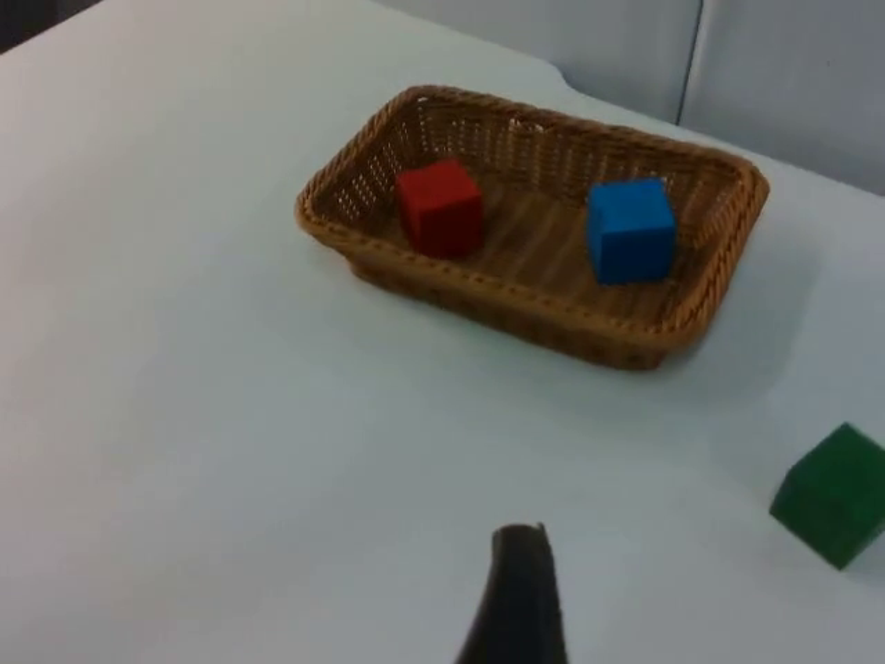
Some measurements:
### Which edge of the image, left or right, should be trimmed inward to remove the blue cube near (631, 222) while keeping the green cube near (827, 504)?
left

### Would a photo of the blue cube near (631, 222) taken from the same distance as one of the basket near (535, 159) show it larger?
no

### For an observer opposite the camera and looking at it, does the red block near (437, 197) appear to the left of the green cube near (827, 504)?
no

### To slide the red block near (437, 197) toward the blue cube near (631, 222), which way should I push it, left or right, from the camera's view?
right

